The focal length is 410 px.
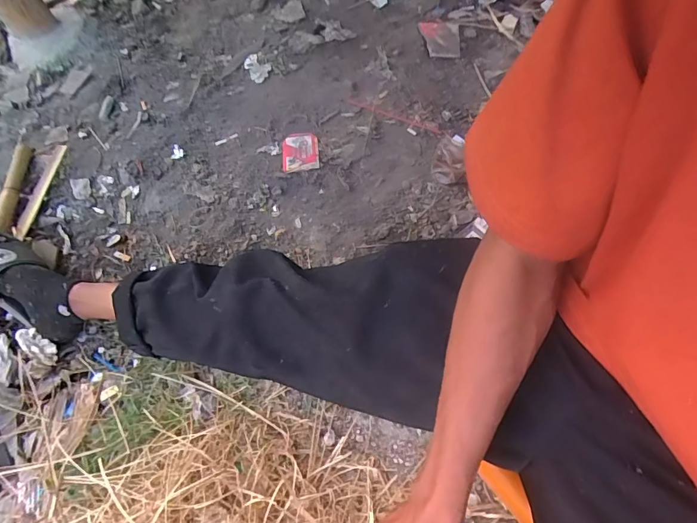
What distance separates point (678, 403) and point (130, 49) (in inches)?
60.31

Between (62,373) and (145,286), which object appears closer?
(145,286)

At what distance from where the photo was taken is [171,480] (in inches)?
22.32

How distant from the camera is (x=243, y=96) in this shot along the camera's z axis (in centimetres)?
102.8

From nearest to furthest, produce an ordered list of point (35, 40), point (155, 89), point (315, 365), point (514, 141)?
point (514, 141) < point (315, 365) < point (155, 89) < point (35, 40)

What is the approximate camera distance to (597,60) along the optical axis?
180 millimetres

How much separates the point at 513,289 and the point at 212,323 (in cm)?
38.5

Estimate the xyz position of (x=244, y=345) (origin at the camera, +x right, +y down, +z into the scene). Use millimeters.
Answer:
(-132, 108, 522)

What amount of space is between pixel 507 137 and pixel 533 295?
129mm

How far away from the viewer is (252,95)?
1.013 m

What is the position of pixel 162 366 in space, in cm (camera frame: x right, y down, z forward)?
(-31.3, 17.6, 68.7)

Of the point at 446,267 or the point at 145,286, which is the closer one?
the point at 446,267

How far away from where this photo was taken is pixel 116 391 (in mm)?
677

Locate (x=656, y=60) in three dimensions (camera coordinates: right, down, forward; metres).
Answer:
(0.121, -0.079, 0.161)

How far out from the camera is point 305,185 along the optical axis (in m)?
0.839

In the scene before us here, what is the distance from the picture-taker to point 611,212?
21.8 cm

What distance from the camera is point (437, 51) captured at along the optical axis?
98.7cm

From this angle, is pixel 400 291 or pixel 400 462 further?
pixel 400 462

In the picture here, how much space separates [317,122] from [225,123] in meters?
0.223

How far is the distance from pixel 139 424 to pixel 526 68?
2.277ft

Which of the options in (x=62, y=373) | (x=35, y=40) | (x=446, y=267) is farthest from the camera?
(x=35, y=40)

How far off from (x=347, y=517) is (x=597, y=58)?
0.597m

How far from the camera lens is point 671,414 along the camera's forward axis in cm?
23.5
